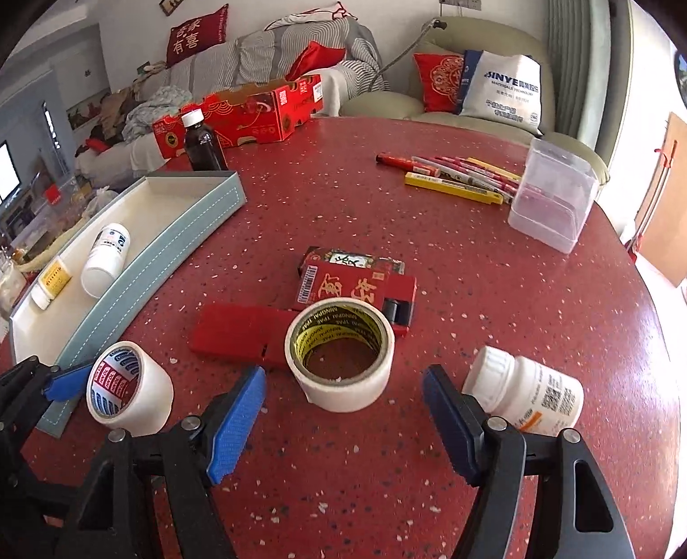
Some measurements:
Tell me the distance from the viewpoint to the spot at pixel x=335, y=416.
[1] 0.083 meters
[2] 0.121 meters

[2]

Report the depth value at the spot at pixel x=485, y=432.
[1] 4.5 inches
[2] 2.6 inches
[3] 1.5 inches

[2]

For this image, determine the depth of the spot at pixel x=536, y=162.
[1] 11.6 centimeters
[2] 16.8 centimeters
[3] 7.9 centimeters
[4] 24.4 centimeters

[2]

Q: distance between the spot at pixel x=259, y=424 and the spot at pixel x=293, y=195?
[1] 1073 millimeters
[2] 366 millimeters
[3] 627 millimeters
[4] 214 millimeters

[4]

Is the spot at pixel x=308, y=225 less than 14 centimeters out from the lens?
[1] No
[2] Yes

[1]

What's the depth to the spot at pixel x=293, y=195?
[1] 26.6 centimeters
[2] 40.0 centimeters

[1]

